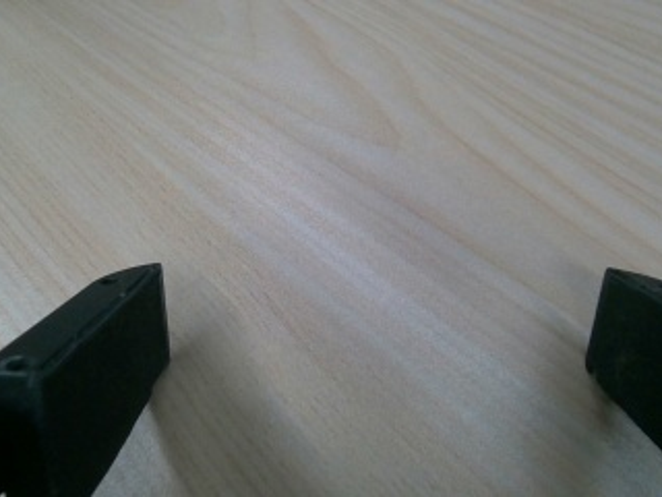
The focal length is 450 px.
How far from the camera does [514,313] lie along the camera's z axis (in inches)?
4.08

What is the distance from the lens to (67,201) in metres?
0.117

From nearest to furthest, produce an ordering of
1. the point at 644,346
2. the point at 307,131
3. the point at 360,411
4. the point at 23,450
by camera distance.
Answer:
the point at 23,450 → the point at 644,346 → the point at 360,411 → the point at 307,131

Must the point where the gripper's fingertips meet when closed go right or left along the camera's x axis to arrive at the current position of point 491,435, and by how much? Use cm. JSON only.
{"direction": "right", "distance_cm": 2.4}

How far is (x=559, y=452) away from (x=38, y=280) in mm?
122

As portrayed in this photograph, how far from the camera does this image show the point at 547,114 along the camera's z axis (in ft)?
0.431

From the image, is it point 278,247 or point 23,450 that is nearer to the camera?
point 23,450

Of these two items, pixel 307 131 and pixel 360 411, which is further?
pixel 307 131

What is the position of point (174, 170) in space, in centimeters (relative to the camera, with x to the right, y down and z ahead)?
(-4.2, -2.1, 12.2)

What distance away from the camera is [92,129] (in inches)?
5.05

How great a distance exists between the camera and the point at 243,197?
118 mm

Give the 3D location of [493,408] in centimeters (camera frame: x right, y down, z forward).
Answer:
(3.4, 3.4, 9.4)

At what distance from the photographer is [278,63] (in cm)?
14.0

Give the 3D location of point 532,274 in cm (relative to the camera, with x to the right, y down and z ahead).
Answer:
(4.9, 0.6, 10.8)

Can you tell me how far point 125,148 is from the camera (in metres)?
0.125

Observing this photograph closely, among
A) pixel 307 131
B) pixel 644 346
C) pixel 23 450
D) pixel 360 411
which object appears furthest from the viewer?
pixel 307 131

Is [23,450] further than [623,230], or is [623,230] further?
[623,230]

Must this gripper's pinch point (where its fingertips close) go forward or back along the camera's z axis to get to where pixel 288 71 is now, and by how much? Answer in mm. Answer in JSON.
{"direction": "forward", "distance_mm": 27}

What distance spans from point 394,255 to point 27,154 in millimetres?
105

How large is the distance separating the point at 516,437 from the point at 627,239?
59mm

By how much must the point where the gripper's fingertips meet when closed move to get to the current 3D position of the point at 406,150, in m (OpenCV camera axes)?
(0.012, -0.034, 0.013)

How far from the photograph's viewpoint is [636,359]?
74 millimetres

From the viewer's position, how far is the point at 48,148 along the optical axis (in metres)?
0.125

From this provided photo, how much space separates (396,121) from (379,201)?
0.093 ft

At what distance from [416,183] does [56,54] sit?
0.396 feet

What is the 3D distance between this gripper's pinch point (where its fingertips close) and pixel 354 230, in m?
0.011

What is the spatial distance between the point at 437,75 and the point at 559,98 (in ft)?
0.122
